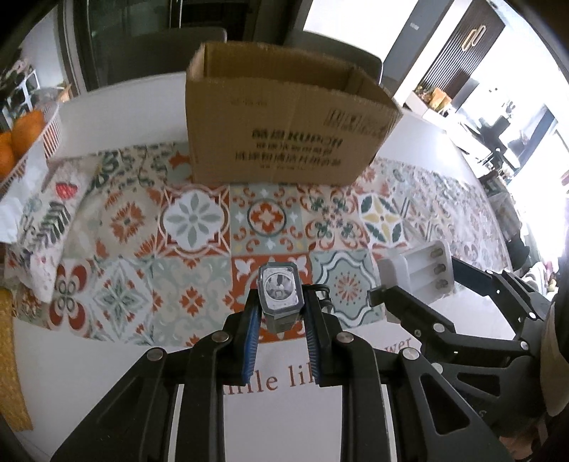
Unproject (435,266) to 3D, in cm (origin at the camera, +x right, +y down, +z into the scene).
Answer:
(12.7, 2.1, 14.9)

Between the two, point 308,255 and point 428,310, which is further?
point 308,255

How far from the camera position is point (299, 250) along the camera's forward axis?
270mm

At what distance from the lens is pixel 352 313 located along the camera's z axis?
0.253 meters

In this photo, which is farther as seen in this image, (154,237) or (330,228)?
(330,228)

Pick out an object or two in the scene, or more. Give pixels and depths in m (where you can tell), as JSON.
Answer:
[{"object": "open brown cardboard box", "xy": [284, 124], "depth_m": 0.199}, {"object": "white table", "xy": [77, 373]}, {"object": "small grey flashlight", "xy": [279, 293], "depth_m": 0.104}, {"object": "tiled-pattern mat", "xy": [199, 227], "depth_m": 0.252}]

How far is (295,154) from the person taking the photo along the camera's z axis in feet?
0.799

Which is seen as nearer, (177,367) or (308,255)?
(177,367)

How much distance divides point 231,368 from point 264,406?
18.5cm

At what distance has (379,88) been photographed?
0.222m

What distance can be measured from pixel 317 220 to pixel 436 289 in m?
0.182

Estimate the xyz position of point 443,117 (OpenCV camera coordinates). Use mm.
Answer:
(1932, -1483, 1759)

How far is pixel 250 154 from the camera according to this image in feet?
0.764

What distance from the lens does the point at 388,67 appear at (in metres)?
2.318

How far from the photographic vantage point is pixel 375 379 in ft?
0.169

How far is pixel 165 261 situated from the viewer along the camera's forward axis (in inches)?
8.94

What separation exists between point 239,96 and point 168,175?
170mm

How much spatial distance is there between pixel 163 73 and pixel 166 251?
0.548 m
